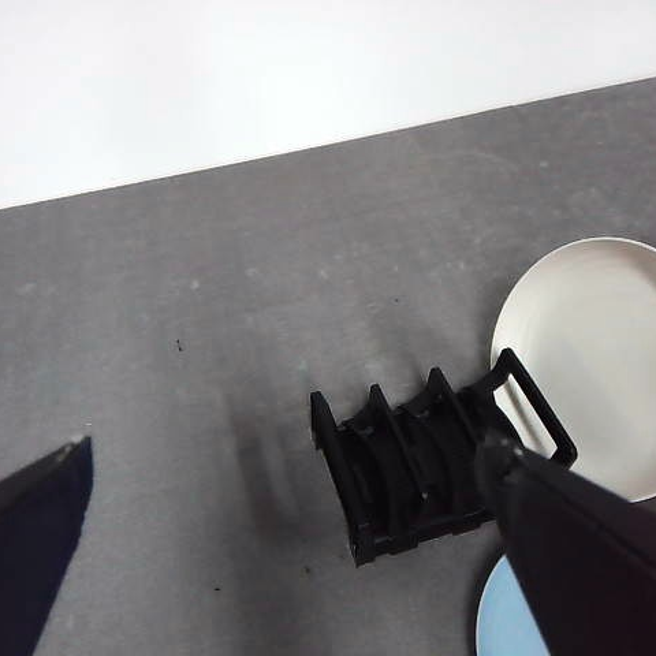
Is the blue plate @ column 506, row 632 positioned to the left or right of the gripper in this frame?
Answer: Right, as far as I can tell.
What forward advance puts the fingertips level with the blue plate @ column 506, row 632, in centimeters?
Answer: 23.6 cm.
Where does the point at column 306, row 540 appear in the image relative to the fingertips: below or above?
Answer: In the image, the point at column 306, row 540 is below the fingertips.
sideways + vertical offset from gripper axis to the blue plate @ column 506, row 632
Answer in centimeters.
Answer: Go 16.0 cm right and 29.7 cm down.
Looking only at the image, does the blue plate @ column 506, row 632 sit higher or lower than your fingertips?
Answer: The blue plate @ column 506, row 632 is lower in the image.
